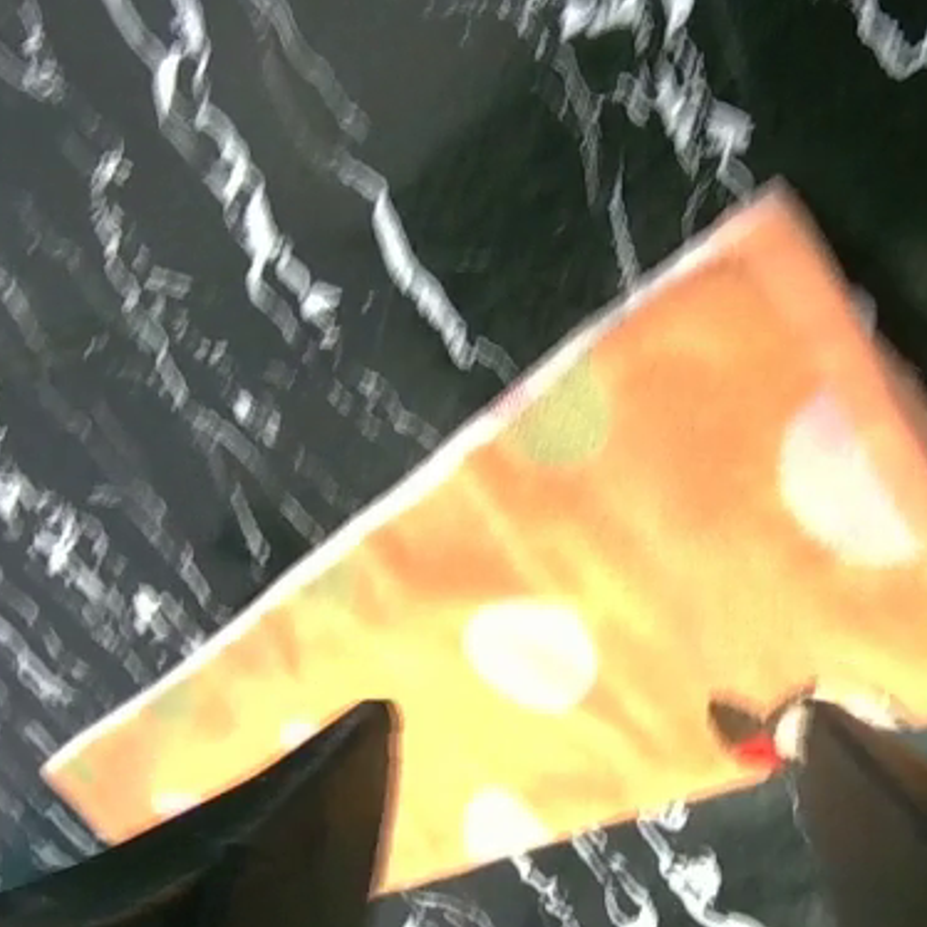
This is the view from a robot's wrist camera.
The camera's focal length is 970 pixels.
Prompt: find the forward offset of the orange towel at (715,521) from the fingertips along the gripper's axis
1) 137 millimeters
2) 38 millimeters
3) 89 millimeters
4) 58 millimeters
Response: 3

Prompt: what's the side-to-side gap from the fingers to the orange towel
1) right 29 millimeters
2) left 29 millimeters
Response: 1

